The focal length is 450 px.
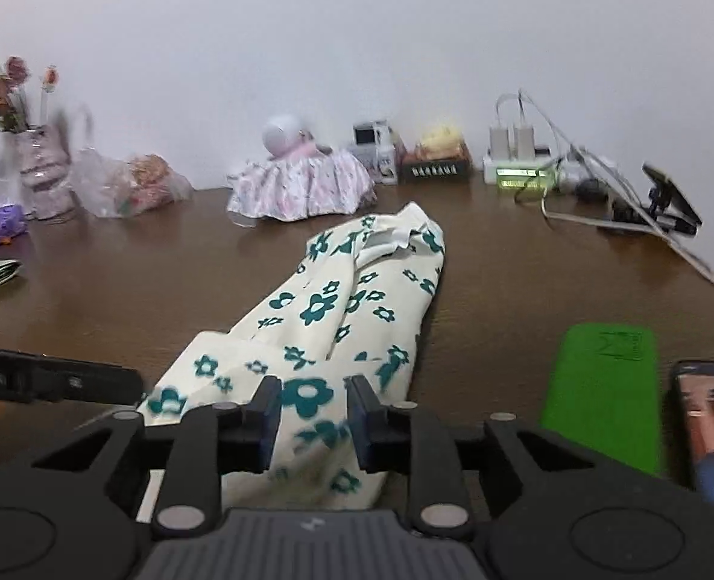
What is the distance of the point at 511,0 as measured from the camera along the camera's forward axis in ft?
2.027

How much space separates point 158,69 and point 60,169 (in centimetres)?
39.1

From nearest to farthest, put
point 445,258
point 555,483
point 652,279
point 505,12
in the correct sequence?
point 555,483 → point 652,279 → point 445,258 → point 505,12

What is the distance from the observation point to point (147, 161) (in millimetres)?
802

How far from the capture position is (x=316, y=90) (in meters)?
0.775

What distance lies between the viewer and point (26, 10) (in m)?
0.803

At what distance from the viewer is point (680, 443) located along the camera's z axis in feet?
0.581

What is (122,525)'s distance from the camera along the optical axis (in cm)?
5.0

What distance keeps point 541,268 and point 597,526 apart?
35.6 centimetres

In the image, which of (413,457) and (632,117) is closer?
(413,457)

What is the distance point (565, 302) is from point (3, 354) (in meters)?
0.379

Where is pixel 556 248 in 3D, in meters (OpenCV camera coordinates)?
(0.198, -0.039, 0.412)

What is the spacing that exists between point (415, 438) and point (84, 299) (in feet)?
1.532

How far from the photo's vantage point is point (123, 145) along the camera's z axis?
0.924 metres

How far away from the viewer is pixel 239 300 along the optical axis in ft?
1.279

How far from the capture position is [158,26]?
0.773 metres

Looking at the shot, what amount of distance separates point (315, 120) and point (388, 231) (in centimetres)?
52.2

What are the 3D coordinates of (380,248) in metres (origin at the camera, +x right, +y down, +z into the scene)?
(0.019, -0.033, 0.354)

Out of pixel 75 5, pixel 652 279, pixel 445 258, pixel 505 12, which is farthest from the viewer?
pixel 75 5

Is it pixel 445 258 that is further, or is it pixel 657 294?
pixel 445 258

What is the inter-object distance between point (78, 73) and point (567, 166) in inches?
43.05

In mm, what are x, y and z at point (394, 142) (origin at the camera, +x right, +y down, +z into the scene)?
(65, -246, 724)

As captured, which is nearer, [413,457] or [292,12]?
[413,457]
